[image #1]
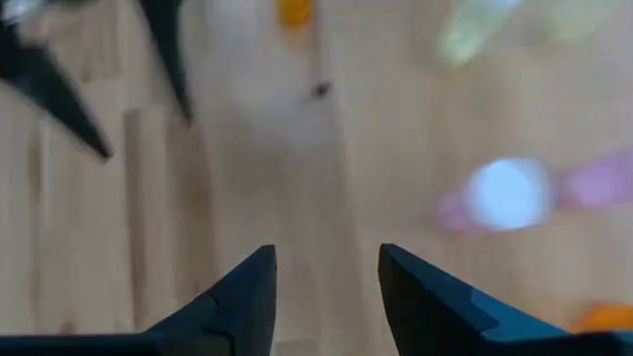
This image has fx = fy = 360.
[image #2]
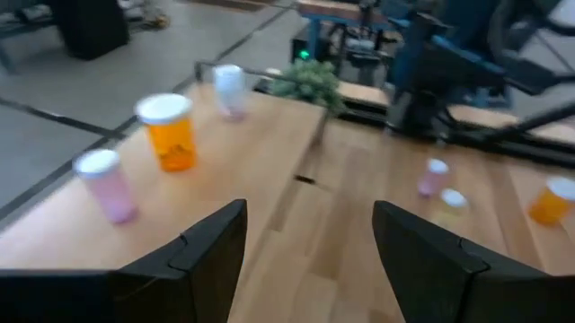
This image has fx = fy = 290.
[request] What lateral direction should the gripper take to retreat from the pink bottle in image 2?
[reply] right
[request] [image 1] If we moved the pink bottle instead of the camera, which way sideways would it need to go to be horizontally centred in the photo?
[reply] left
